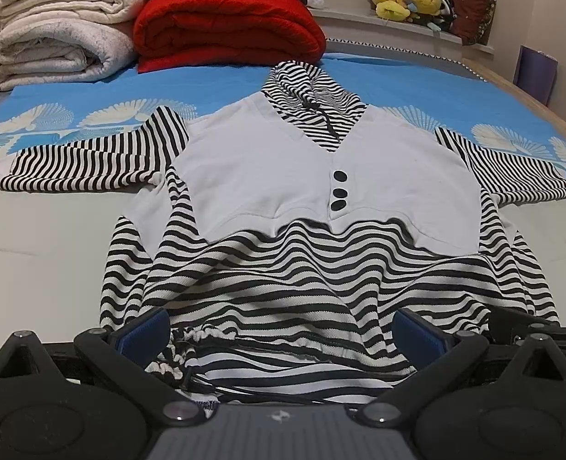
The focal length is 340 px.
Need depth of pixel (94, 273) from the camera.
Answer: Depth: 13 inches.
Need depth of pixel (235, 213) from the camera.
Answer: Depth: 16 inches.
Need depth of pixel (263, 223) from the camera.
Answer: Depth: 15 inches.
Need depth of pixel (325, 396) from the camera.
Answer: Depth: 10 inches.
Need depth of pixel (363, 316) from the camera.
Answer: Depth: 12 inches.
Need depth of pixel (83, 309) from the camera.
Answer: Depth: 12 inches.
